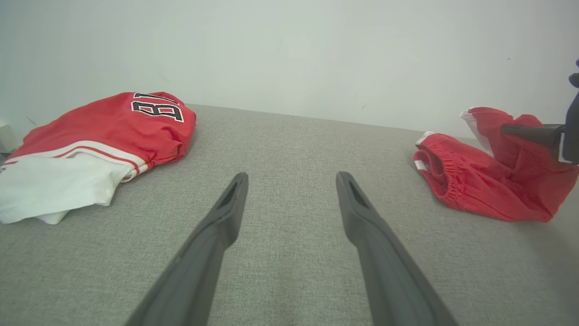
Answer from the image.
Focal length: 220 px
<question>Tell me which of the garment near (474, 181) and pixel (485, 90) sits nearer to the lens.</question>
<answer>garment near (474, 181)</answer>
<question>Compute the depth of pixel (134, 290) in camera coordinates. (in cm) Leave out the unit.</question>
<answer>16.9</answer>
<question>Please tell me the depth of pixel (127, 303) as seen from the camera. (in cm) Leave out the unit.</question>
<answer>16.2</answer>
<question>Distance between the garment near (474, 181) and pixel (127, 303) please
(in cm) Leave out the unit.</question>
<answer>37.5</answer>
